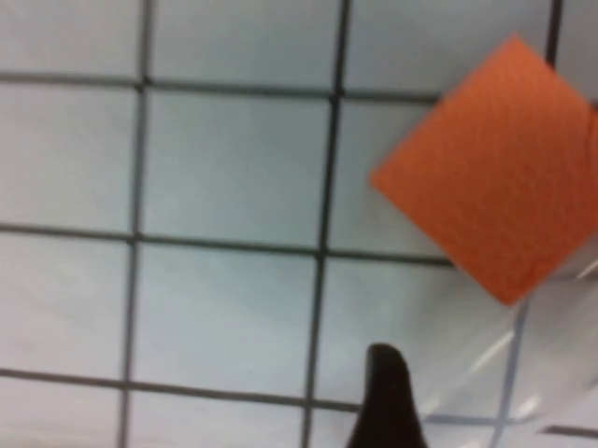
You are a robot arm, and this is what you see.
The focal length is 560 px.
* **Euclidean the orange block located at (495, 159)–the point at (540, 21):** 0.033 m
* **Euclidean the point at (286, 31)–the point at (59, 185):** 0.071 m
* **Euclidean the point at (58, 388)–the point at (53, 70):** 0.087 m
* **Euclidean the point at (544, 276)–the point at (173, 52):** 0.104 m
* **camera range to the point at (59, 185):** 0.149 m
